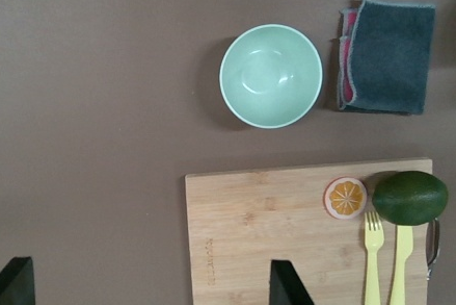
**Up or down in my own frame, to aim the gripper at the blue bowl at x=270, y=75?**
Shift up.

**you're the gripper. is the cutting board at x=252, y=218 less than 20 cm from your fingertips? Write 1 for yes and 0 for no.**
0

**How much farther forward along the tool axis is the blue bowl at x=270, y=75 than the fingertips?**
About 35.3 cm, forward only.

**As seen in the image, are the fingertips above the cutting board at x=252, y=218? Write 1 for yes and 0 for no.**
0.

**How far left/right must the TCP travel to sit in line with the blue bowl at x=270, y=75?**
About 12.5 cm right, I think.

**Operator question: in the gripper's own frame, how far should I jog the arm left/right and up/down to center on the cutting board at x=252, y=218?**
You'd move 10.8 cm right and 10.8 cm down.

